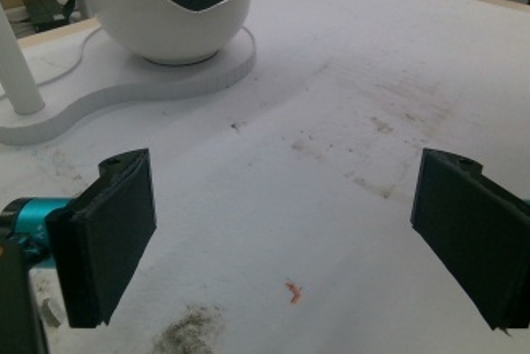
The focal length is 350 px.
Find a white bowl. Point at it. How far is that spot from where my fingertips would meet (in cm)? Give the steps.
Where the fingertips would meet: at (282, 188), depth ≈ 11.4 cm
White bowl: at (168, 16), depth ≈ 25.3 cm
Ahead = object depth − fingertip depth = 25.3 − 11.4 = 13.9 cm
Right of the fingertips ≈ -7.1 cm
Down from the fingertips ≈ -11.6 cm
Straight-line distance = √(ahead² + right² + down²) = √(13.9² + (-7.1)² + (-11.6)²) = 19.4 cm
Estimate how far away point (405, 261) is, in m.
0.189
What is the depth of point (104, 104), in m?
0.282
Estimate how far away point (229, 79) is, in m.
0.313
